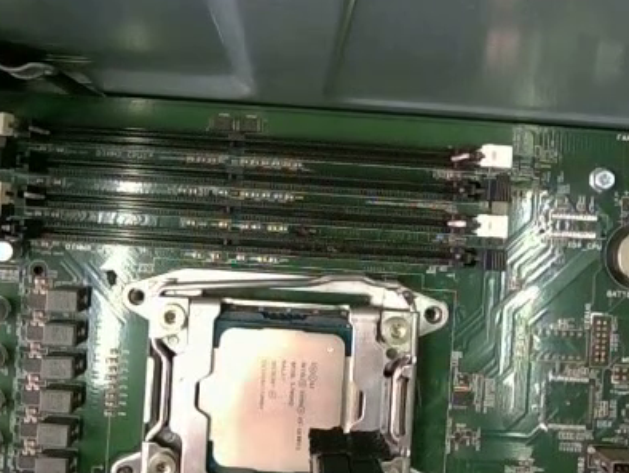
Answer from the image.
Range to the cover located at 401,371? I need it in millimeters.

Somewhere near 197 millimeters.

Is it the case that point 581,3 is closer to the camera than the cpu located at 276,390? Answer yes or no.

Yes.

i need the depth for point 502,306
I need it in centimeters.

It's about 20.3 centimeters away.

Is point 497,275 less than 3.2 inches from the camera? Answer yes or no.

No.

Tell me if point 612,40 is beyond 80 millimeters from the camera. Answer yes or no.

Yes.

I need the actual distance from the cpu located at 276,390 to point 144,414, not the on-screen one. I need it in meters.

Around 0.042 meters.

